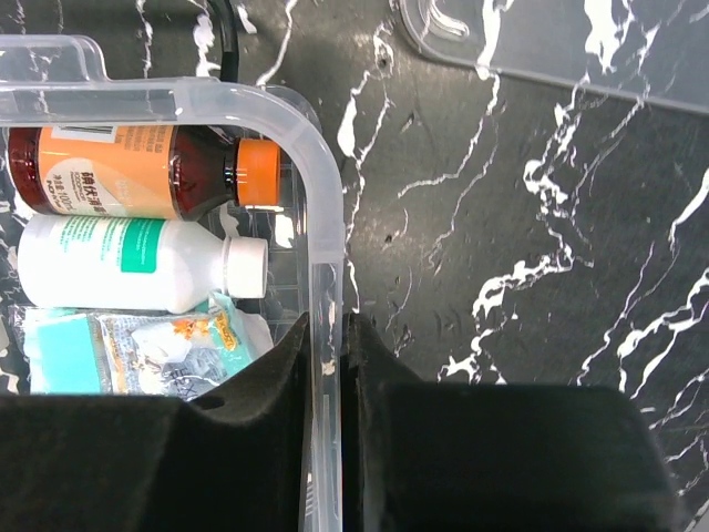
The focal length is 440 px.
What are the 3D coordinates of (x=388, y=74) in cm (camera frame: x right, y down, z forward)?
(1.5, -9.1, 20.2)

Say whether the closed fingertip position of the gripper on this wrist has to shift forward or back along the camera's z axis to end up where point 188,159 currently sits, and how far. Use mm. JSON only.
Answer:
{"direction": "forward", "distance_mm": 20}

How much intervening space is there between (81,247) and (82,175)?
0.105ft

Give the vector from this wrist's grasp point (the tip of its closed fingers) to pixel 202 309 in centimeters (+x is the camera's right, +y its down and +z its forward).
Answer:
(-6.3, 0.2, 5.2)

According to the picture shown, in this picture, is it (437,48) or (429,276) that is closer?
(437,48)

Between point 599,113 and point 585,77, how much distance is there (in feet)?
0.067

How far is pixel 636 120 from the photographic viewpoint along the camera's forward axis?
0.721 ft

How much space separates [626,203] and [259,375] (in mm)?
234

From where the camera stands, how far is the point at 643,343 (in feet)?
0.923

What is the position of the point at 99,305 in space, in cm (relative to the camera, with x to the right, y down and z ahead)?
(-11.3, 1.5, 19.0)

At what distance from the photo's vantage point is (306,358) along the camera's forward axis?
0.343 ft

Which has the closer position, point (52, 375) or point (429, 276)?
point (52, 375)

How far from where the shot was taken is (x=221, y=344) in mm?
202

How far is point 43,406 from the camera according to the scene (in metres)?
0.033

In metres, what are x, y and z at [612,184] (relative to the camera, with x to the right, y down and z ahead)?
(0.139, -0.046, 0.233)

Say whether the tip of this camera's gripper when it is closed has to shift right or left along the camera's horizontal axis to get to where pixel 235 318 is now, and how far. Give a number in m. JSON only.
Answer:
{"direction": "left", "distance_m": 0.048}

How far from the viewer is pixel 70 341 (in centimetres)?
19.5

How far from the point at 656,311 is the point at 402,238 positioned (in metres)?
0.173

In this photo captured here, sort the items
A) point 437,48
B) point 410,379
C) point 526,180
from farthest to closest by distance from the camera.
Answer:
point 526,180 > point 437,48 > point 410,379

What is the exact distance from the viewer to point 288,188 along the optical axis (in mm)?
216

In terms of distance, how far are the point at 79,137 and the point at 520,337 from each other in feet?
0.822

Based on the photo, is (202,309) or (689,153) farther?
(689,153)

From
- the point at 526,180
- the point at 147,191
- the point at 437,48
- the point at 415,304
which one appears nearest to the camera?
the point at 147,191

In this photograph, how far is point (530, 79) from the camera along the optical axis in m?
0.208

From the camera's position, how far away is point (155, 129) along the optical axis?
0.164 meters

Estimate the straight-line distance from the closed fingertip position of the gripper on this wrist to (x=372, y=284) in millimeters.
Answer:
100

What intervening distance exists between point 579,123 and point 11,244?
0.295m
